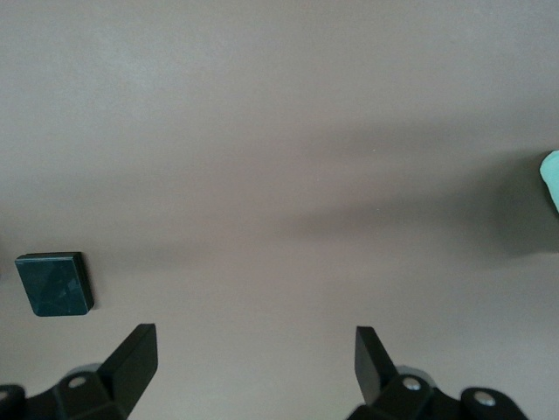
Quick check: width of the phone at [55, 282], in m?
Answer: Something like 0.077 m.
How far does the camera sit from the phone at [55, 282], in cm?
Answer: Looks like 41.5 cm.
